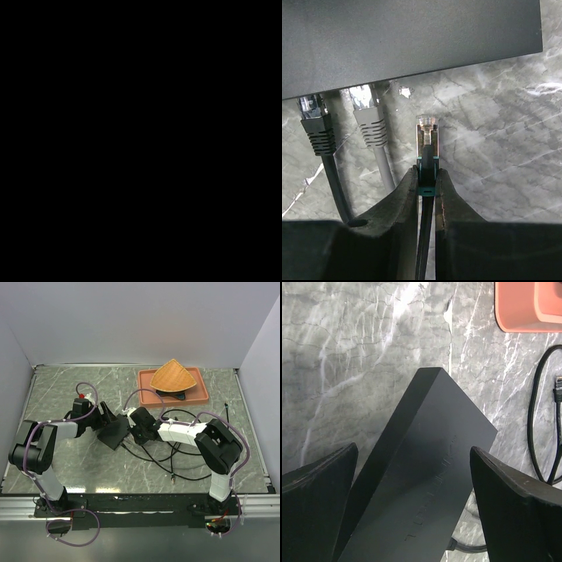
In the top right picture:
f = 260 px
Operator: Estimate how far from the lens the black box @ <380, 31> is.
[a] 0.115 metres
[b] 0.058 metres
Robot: a
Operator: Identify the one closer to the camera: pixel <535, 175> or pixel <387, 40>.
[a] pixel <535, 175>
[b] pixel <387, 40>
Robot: b
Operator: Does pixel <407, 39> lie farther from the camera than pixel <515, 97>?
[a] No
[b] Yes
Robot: a
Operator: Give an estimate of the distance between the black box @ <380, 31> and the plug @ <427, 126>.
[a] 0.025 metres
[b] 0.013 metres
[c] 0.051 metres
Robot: c
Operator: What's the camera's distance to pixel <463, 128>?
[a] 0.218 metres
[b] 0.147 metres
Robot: b
